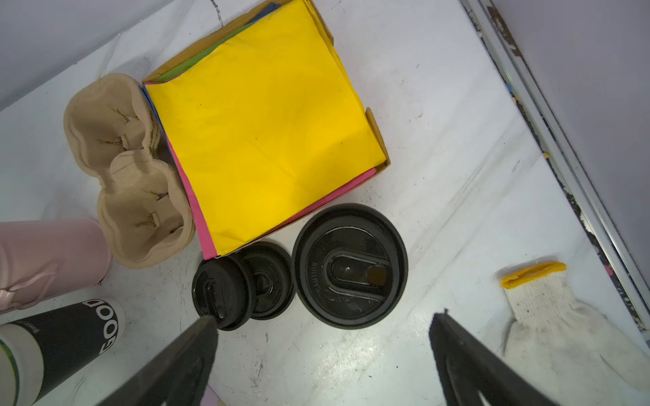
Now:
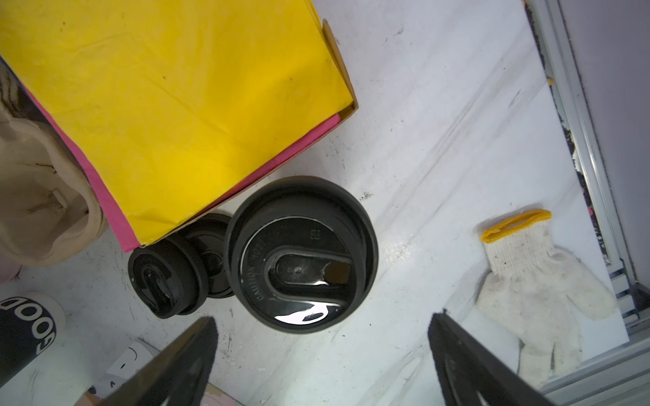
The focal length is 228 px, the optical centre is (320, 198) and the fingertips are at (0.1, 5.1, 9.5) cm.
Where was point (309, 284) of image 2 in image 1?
[355, 282]
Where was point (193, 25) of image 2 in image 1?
[281, 108]
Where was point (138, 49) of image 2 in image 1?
[243, 121]
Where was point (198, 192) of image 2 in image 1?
[265, 218]
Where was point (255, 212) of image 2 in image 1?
[319, 225]
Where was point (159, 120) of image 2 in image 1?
[248, 165]
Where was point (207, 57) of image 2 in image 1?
[287, 127]
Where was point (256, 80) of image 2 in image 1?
[317, 143]
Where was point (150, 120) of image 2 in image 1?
[241, 166]
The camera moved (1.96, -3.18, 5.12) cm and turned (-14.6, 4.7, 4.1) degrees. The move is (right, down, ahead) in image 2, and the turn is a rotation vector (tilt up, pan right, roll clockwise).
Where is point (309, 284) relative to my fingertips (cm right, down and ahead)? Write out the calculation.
Same point in image 1: (355, 282)
Lens distortion: small
Without the rotation = (355, 282) rotated by (14.6, -4.7, -4.1) degrees = (338, 218)
Shift in y = 218 - 284 = -66 px
Pixels from centre = 218 - 198 = 20 px
Depth = (focal length × move down - pixels from centre × move ahead) / shift = (228 × (-3.18) - 20 × 5.12) / (-66) = (-725.04 - 102.4) / (-66) = -827.44 / (-66) = 12.5 cm
Right of the camera ≈ -0.6 cm
Down from the camera ≈ 4.4 cm
Offset = (right, down, depth) - fingertips = (-0.6, 4.4, 12.5) - (0.1, 5.1, 9.5) = (-0.7, -0.7, 3.0) cm
Between the fingers? no
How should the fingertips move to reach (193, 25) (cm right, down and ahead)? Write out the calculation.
Same point in image 1: (281, 108)
Lens distortion: small
Without the rotation = (281, 108) rotated by (14.6, -4.7, -4.1) degrees = (244, 33)
Shift in x = 244 - 193 = 51 px
Pixels from centre = 244 - 320 = -76 px
Depth = (focal length × move right - pixels from centre × move ahead) / shift = (228 × 1.96 - (-76) × 5.12) / 51 = (446.88 - (-389.12)) / 51 = 836 / 51 = 16.4 cm
Right of the camera ≈ -9.2 cm
Down from the camera ≈ -11.6 cm
Offset = (right, down, depth) - fingertips = (-9.2, -11.6, 16.4) - (0.1, 5.1, 9.5) = (-9.3, -16.7, 6.9) cm
Between the fingers? no
